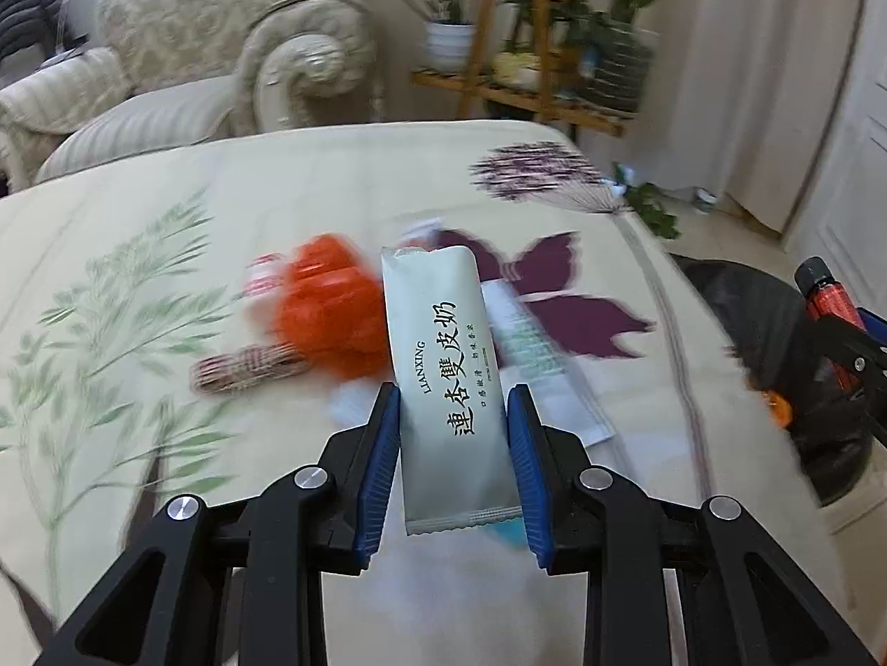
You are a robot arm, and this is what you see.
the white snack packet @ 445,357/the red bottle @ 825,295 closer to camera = the white snack packet
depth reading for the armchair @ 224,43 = 114.9 cm
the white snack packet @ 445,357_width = 2.8 cm
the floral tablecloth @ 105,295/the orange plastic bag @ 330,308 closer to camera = the orange plastic bag
